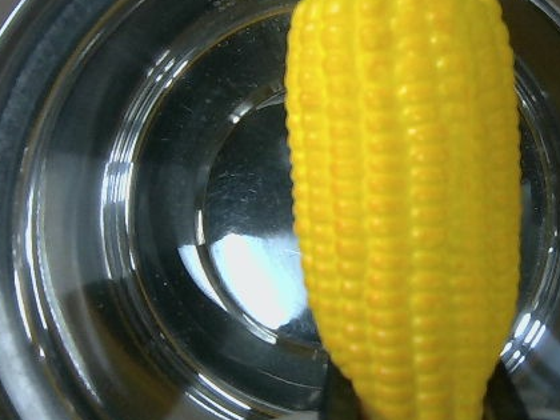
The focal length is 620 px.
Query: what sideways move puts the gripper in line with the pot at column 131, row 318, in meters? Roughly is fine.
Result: 0.11 m to the left.
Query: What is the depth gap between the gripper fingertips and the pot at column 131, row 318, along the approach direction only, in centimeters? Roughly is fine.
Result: 9 cm.
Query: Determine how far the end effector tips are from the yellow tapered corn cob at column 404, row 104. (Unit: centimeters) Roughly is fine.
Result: 8 cm.
